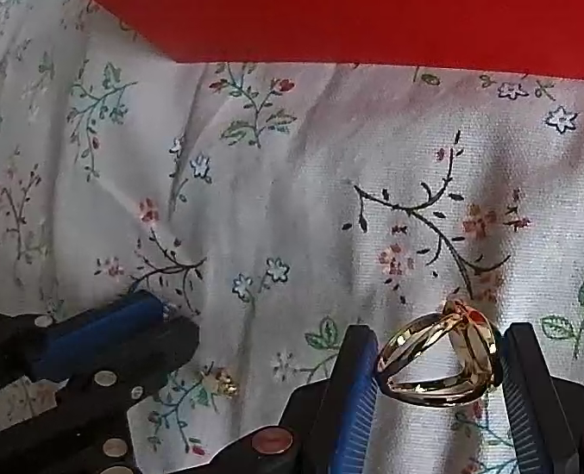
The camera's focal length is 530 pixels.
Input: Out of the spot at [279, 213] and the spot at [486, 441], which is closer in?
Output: The spot at [486, 441]
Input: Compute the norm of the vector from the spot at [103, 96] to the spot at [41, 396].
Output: 13.9 centimetres
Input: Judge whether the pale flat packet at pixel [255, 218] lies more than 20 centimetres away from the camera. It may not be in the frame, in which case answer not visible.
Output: not visible
